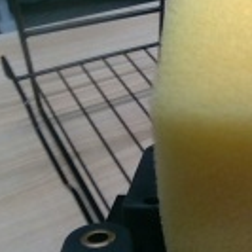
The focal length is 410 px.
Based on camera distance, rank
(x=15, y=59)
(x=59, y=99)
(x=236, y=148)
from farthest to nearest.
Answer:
(x=15, y=59) → (x=59, y=99) → (x=236, y=148)

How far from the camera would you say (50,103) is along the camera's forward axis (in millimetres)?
339

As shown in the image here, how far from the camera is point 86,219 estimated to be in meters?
0.257

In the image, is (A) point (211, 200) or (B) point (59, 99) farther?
(B) point (59, 99)

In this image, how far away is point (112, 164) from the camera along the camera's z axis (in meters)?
0.291

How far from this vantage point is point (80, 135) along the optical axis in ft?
1.025

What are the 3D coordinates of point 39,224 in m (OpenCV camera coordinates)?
(-0.051, 0.059, 0.257)

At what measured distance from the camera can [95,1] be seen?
1851 millimetres

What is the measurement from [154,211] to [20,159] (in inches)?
9.08

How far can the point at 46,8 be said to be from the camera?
179.6cm

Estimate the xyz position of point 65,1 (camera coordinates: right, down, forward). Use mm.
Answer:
(-245, -526, 1844)

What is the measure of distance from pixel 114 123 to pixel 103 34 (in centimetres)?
12.7

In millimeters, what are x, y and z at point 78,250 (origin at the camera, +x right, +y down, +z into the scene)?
(-8, 21, 71)

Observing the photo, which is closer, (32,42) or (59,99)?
(59,99)

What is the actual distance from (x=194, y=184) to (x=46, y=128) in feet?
0.916

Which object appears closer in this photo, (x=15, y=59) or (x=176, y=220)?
(x=176, y=220)

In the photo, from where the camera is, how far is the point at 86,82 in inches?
14.15

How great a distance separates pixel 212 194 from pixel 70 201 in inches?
8.98

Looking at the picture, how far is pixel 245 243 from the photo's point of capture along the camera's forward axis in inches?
2.19

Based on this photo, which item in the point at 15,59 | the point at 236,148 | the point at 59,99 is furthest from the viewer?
the point at 15,59

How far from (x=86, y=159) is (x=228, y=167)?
0.254 m

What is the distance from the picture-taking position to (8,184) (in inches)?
11.03
